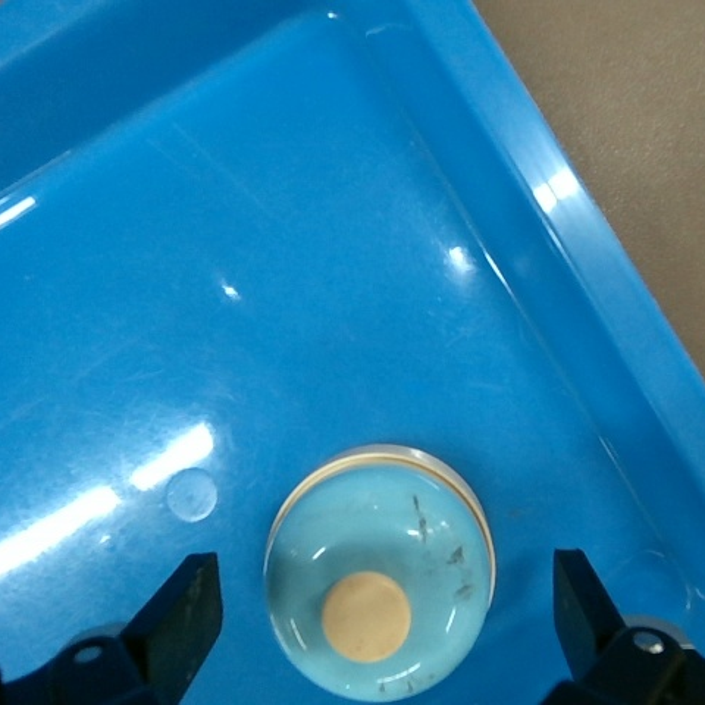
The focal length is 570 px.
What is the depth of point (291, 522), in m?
0.15
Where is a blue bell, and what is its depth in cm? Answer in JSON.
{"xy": [379, 575], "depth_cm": 13.2}
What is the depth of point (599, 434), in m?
0.17
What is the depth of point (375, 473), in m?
0.15
